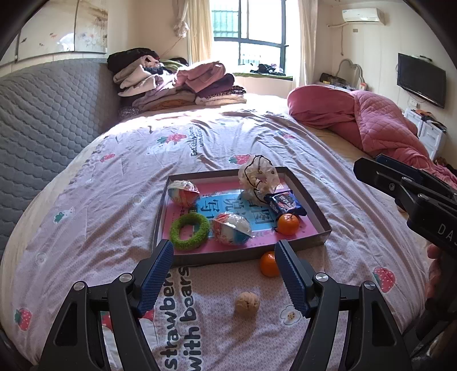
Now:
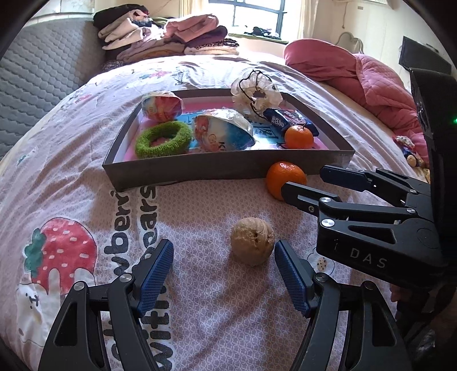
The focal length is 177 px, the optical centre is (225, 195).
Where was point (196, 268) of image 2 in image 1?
[216, 318]
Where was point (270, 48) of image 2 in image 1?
[275, 85]
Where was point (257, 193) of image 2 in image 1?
[253, 272]
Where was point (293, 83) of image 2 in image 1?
[295, 141]
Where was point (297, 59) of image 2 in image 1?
[300, 109]
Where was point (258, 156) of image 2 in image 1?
[255, 249]
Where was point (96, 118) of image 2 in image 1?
[126, 189]
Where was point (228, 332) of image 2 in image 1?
[232, 350]
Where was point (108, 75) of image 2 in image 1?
[127, 129]
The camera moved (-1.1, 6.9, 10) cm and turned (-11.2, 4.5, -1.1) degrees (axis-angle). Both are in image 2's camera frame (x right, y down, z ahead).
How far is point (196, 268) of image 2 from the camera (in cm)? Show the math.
In image 1: (216, 318)
Lens distortion: too large to triangulate
Depth ≈ 12.0 cm
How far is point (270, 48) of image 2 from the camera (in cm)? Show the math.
In image 1: (275, 85)
Lens distortion: too large to triangulate
Depth ≈ 202.9 cm
